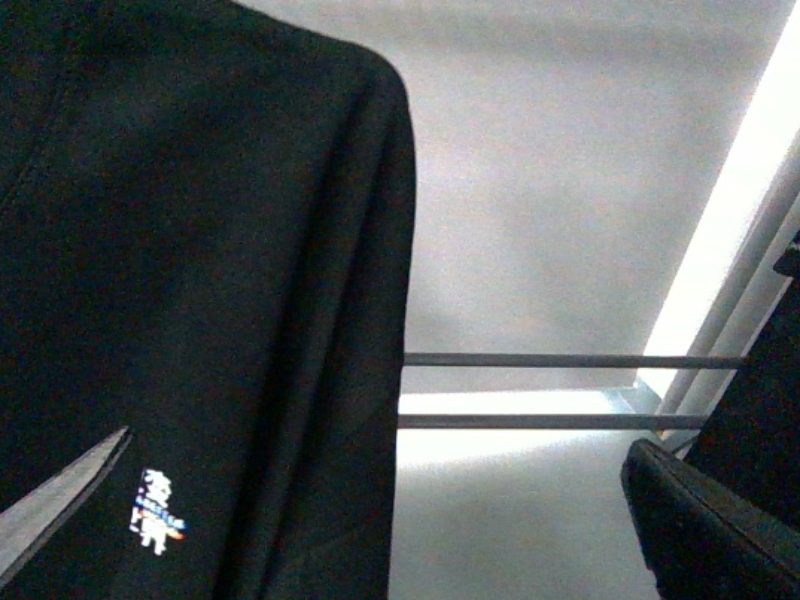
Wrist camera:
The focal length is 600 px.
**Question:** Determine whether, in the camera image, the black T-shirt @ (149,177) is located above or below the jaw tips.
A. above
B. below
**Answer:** A. above

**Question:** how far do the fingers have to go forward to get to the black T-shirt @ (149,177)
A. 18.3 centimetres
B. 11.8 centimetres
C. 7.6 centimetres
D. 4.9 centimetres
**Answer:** B. 11.8 centimetres

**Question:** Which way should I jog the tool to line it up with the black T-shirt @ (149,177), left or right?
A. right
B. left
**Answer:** B. left

